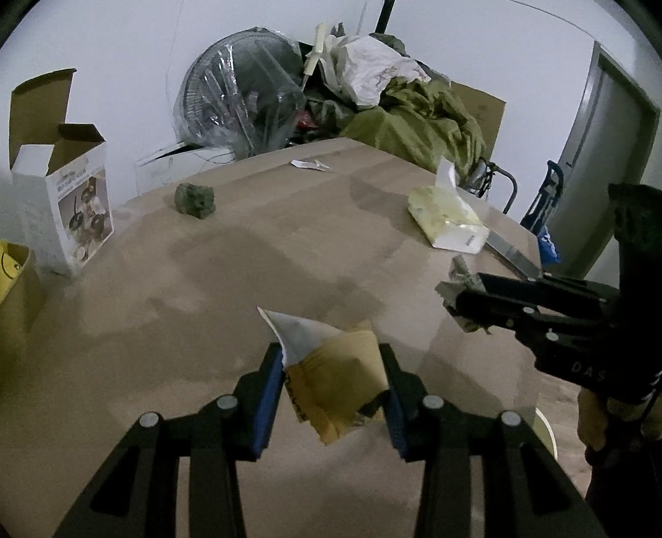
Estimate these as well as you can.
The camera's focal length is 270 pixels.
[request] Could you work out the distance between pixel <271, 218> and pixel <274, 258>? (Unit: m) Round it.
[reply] 0.08 metres
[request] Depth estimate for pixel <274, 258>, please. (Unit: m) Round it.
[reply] 0.29 metres
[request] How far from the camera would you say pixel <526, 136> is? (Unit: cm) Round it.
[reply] 135 centimetres
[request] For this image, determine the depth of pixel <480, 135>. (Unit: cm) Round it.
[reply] 77 centimetres
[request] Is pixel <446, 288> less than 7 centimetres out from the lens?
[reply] No
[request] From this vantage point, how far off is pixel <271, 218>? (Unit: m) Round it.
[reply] 0.34 metres
